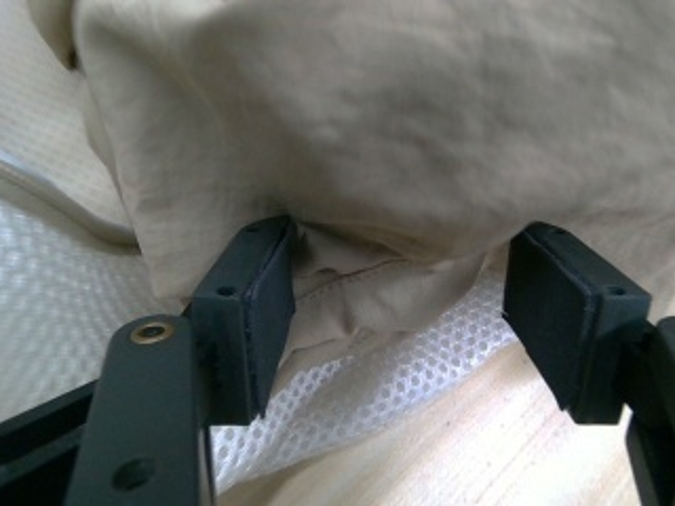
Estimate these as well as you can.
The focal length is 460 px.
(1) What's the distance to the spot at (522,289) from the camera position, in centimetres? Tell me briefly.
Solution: Maybe 9.2 cm.
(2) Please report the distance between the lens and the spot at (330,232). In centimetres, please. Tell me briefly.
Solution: Somewhere near 10.2 cm.
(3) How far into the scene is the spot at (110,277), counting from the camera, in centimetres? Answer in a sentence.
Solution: The spot at (110,277) sits about 13.5 cm away.
